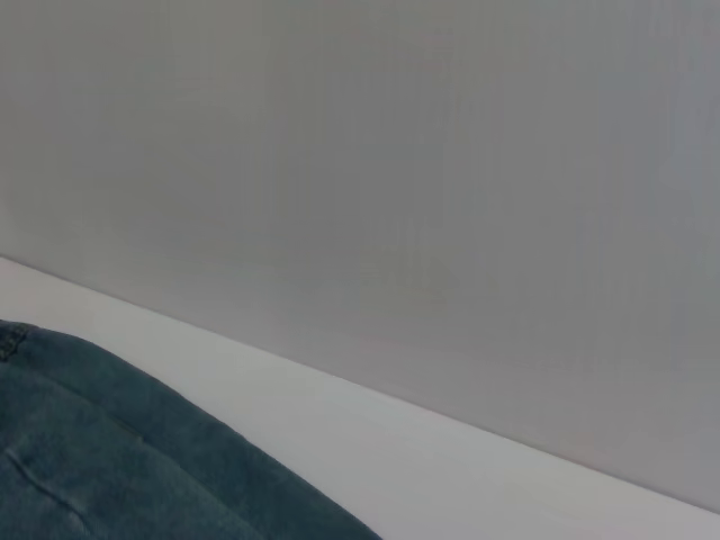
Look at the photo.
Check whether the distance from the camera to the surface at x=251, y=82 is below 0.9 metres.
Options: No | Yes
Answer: Yes
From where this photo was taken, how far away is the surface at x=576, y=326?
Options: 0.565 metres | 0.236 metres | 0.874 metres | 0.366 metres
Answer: 0.366 metres
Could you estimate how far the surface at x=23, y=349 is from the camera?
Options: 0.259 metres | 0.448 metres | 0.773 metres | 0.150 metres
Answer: 0.448 metres
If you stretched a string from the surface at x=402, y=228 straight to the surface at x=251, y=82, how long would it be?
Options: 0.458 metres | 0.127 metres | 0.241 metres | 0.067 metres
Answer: 0.127 metres
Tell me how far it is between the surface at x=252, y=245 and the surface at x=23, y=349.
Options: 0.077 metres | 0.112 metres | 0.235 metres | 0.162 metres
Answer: 0.162 metres
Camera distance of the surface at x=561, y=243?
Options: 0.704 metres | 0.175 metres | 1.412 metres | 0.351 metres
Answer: 0.351 metres
